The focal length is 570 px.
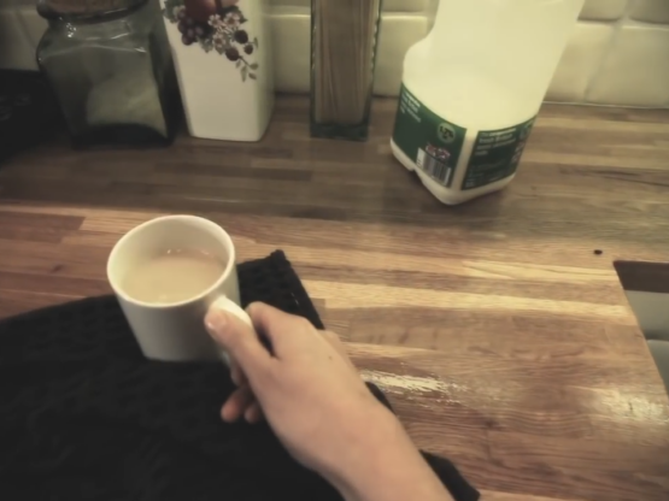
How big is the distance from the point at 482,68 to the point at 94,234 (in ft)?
1.60

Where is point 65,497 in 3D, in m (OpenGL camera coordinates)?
(-0.20, -0.19, -0.42)

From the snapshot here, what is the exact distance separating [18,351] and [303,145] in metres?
0.42

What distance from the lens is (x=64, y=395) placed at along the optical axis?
17.9 inches

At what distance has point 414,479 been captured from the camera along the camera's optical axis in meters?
0.36

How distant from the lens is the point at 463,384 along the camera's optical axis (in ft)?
1.62

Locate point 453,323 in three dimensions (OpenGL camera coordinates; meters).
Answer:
(0.11, -0.07, -0.54)

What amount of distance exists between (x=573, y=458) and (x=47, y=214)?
1.92ft

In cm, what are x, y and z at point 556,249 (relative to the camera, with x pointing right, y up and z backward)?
(23, 0, -61)

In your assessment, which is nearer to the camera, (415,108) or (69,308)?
(69,308)

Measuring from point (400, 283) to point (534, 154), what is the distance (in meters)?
0.29

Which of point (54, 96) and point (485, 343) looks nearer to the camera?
point (485, 343)

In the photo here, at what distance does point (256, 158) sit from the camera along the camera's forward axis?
727 mm

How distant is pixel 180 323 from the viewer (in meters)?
0.41

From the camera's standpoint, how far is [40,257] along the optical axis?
0.59 metres

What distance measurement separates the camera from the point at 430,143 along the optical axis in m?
0.62

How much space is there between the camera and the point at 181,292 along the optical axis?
0.44 meters

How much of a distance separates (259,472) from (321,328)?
0.47ft

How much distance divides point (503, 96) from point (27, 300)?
0.56 metres

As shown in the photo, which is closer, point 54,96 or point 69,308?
point 69,308

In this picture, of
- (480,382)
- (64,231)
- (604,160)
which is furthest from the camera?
(604,160)

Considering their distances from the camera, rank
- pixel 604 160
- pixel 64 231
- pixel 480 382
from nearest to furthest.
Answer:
pixel 480 382 < pixel 64 231 < pixel 604 160

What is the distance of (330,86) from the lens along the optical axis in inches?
27.7
